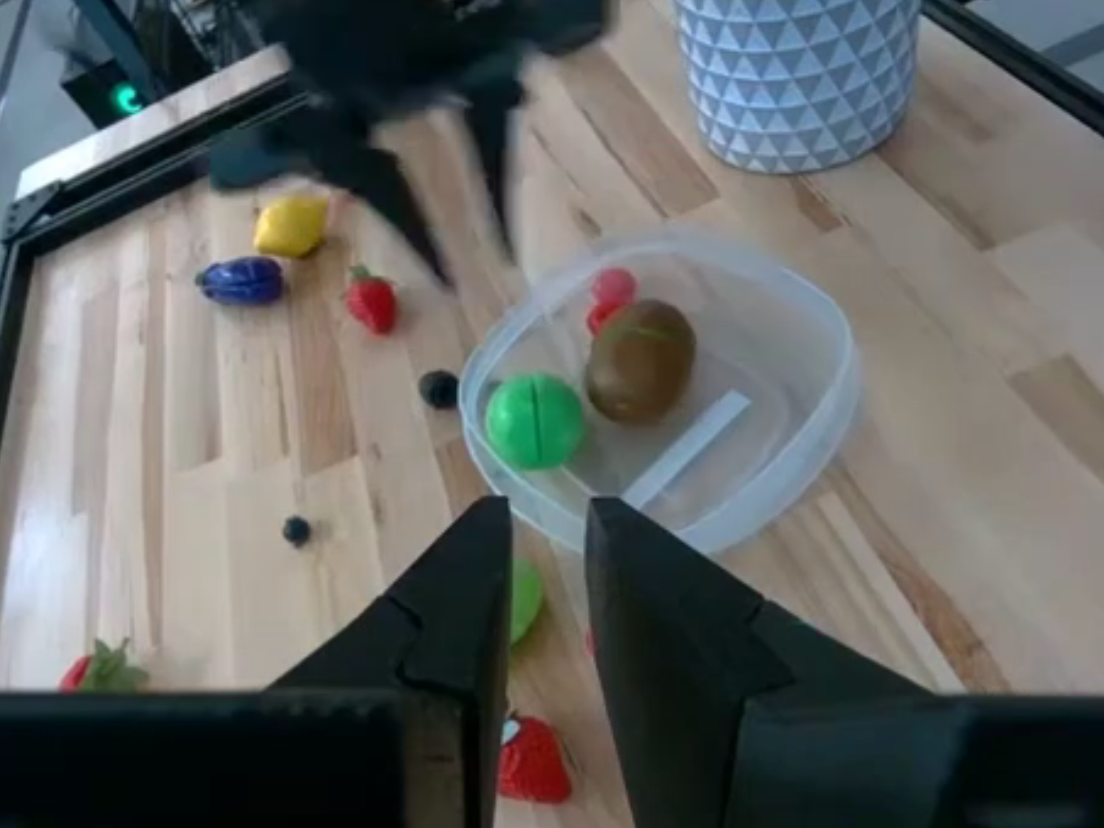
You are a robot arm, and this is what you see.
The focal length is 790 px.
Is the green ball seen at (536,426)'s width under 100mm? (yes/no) yes
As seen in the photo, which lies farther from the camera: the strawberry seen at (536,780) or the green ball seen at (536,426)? green ball
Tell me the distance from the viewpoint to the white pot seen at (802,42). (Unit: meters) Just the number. 0.406
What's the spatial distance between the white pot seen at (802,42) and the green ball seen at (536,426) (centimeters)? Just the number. 24.4
